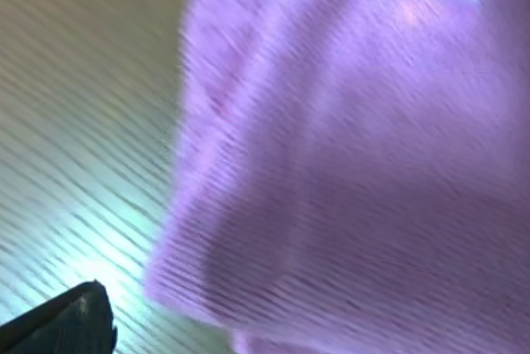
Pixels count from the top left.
Looking through the gripper camera, what's the vertical distance between the gripper's aim line and the purple cloth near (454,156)? up 0.2 centimetres
If the gripper were to line up with the purple cloth, would it shift left or right? right
Is the purple cloth beyond where the jaws end up after a 10 centimetres advance along their pointing direction? (Y/N) N
